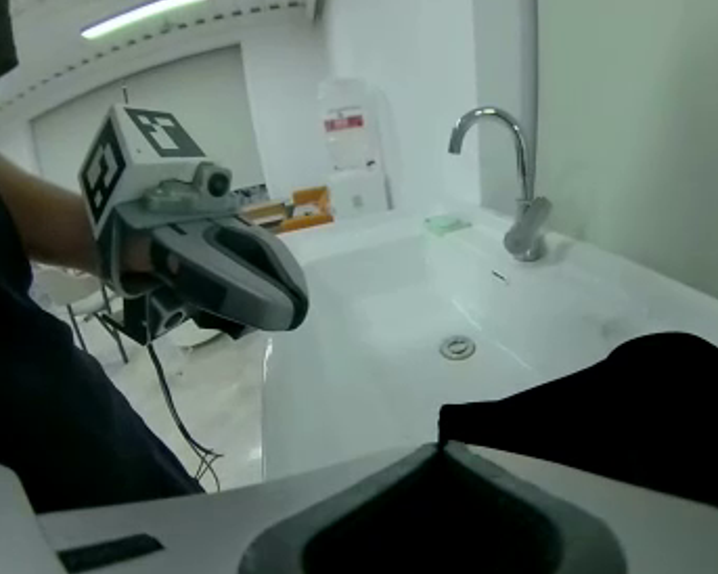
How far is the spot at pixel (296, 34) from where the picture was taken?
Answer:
3.493 meters
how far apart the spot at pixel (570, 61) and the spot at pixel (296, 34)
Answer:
4.272 meters
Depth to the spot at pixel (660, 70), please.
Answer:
0.288 meters
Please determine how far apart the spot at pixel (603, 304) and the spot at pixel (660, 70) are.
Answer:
0.405 meters
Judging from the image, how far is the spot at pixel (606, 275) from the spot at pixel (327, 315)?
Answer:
0.536 meters
